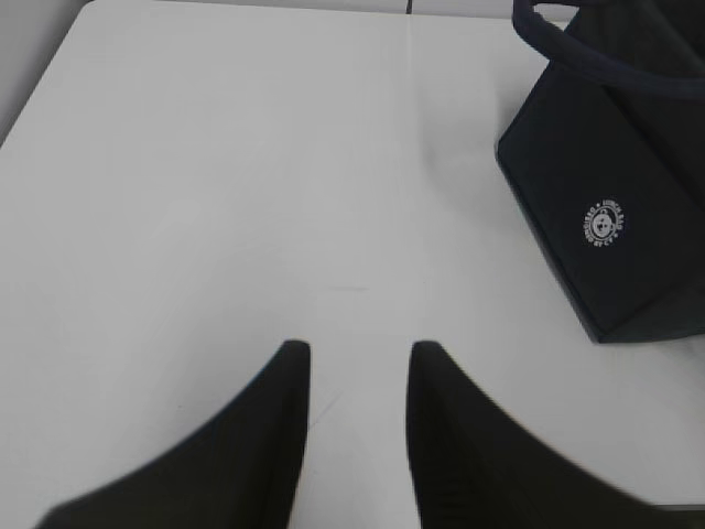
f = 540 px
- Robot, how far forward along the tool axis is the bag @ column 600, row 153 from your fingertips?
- 11 in
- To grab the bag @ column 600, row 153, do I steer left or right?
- Right
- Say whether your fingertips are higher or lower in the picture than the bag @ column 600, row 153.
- Lower
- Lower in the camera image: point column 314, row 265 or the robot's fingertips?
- The robot's fingertips
